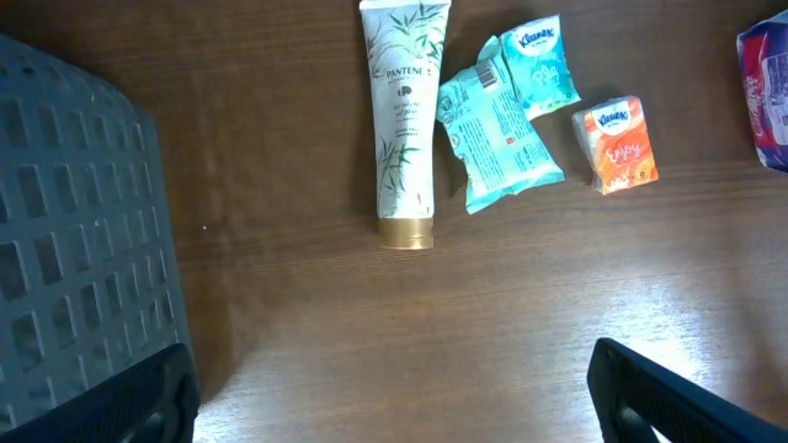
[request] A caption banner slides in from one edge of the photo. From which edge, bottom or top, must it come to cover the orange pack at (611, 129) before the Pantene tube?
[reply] bottom
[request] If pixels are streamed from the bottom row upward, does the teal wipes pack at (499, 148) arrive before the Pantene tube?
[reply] yes
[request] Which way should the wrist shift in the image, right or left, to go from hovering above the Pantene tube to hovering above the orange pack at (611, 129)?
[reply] right
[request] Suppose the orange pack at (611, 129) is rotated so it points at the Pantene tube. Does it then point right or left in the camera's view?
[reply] left
